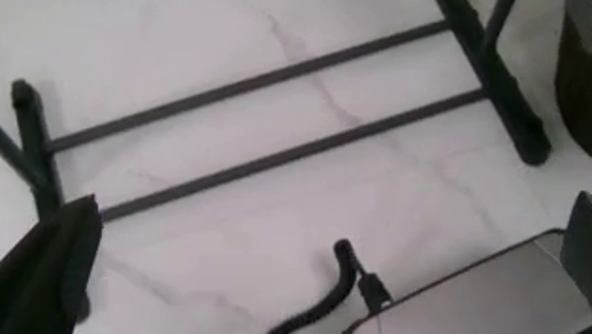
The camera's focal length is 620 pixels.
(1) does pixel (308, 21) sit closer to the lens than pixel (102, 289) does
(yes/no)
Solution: No
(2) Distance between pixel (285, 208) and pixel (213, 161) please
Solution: Just about 136 mm.
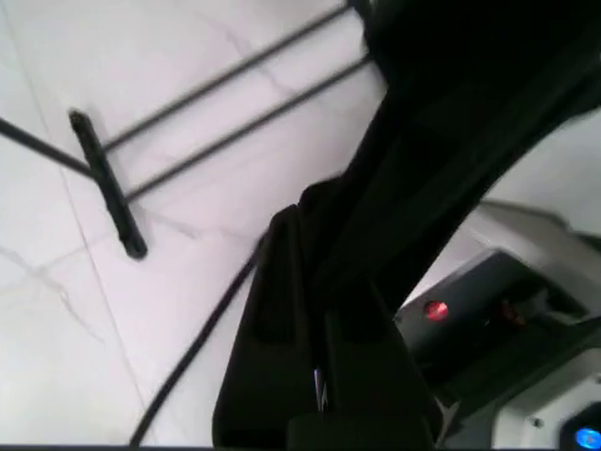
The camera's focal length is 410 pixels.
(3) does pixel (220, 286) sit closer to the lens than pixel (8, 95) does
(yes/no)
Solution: Yes
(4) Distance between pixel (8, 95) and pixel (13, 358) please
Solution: Just about 670 mm.
